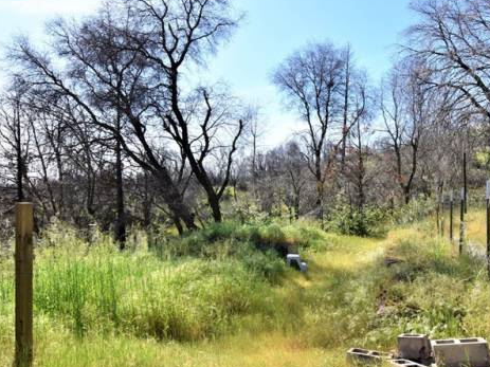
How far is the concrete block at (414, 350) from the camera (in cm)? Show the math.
Edge pixels: (396, 348), (431, 348)
Physical size ≈ 33.7 cm
Apparent size = 431 - 396 = 35 px
Focal length ≈ 390 px
Distance from the camera = focal length * physical size / apparent size = 390 * 33.7 / 35 = 375.5 cm
